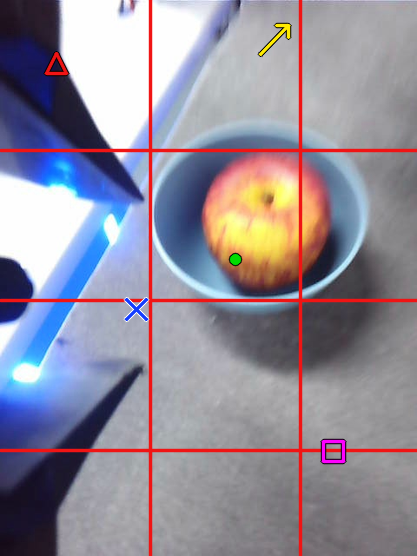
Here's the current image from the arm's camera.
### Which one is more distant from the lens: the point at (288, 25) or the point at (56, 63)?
the point at (288, 25)

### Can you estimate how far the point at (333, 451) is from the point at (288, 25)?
around 37.4 centimeters

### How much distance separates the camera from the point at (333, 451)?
around 21.3 centimeters

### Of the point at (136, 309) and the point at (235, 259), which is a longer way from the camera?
the point at (136, 309)

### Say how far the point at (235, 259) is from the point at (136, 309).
around 8.4 centimeters

